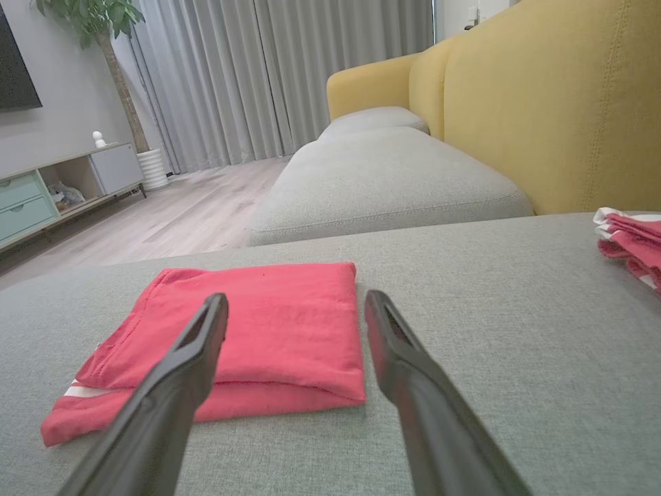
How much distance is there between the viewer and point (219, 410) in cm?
20.0

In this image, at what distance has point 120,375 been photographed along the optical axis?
223 mm

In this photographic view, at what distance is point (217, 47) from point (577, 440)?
404.6 cm

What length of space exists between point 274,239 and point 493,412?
52.1 cm

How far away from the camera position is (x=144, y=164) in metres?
3.085

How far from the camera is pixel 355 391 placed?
19.1 cm

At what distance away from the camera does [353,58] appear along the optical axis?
3347 millimetres

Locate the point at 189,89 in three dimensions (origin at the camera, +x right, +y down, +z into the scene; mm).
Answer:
(-1498, -1683, 3577)

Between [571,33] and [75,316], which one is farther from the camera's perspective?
[571,33]

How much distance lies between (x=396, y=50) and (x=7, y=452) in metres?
3.752

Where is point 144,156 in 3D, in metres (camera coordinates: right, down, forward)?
(-1.744, -0.864, 3.078)

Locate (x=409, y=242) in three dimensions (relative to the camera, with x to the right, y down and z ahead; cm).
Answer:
(9.0, -0.5, 40.8)

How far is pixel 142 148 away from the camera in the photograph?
318.9cm

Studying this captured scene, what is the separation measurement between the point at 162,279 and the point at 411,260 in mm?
252

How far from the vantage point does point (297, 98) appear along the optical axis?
3532mm

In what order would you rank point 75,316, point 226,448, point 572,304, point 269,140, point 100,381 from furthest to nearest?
point 269,140 → point 75,316 → point 572,304 → point 100,381 → point 226,448

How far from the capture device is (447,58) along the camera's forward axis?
1489mm

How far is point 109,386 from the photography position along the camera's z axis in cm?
21.9

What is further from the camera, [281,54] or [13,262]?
[281,54]

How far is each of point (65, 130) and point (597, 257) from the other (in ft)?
10.897

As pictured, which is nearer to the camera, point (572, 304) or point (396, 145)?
point (572, 304)

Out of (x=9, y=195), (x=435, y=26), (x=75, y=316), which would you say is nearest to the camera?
(x=75, y=316)

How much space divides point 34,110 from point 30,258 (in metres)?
1.176
